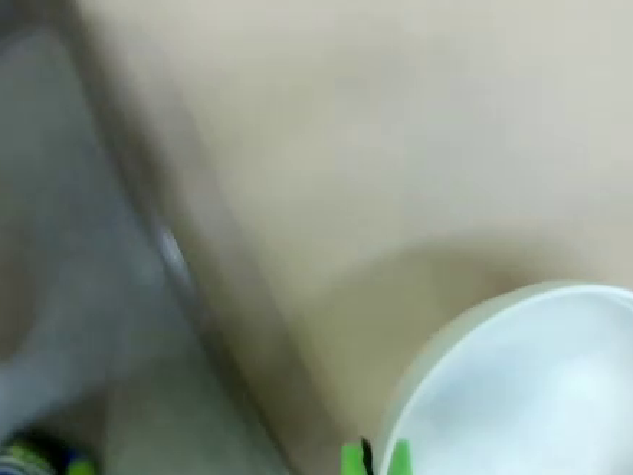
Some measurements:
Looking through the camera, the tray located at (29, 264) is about eighteen centimetres away.
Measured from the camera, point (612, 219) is twenty centimetres away.
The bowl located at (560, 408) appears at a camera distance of sixteen centimetres.
